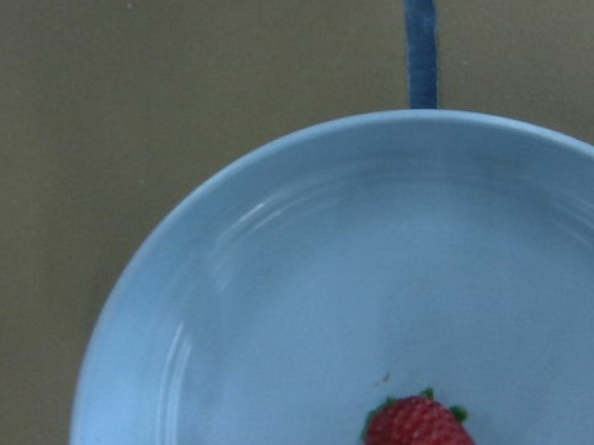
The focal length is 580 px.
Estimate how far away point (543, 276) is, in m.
0.17
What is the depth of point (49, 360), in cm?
19.7
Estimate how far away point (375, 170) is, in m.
0.17
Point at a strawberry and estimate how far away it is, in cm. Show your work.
Location: (410, 430)
Endpoints: (365, 426), (462, 426)
Size in the image = 462 − 365 = 97 px
True size ≈ 2.8 cm
Distance = focal length × true size ÷ size in the image = 580 × 2.8 ÷ 97 = 16.7 cm
